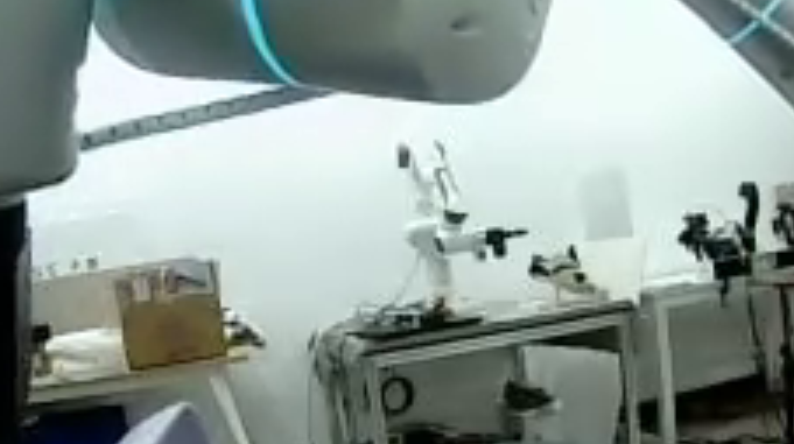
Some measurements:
<question>narrower than 60 cm, the box seen at (166, 298)? Return a boolean.</question>
<answer>true</answer>
